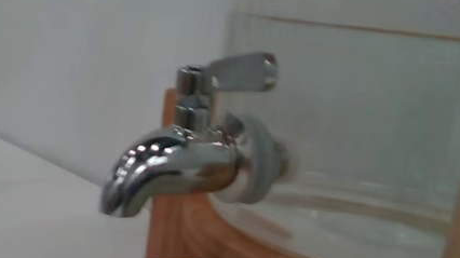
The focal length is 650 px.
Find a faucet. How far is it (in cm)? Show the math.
Location: (231, 158)
Edges: (182, 67), (196, 191)
Span in the image = sqrt((196 - 182)^2 + (191 - 67)^2) = 125 px
True span ≈ 4.4 cm
Distance = focal length * true span / span in the image = 650 * 4.4 / 125 = 22.9 cm
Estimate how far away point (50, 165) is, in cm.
65.6
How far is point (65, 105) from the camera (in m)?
0.641
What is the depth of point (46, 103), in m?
0.666
